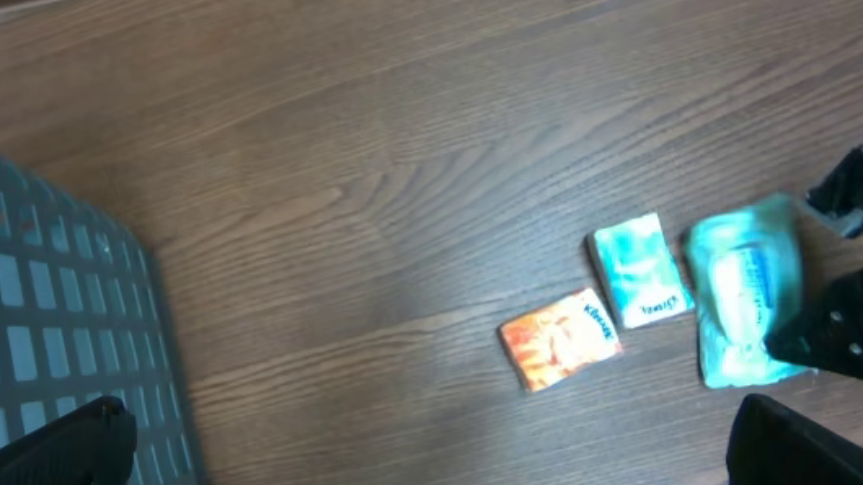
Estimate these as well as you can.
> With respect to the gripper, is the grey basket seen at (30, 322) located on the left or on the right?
Left
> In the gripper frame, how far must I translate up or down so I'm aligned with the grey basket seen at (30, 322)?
0.075 m down
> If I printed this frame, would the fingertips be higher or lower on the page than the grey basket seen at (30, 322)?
Lower
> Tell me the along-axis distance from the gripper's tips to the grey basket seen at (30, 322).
0.139 m
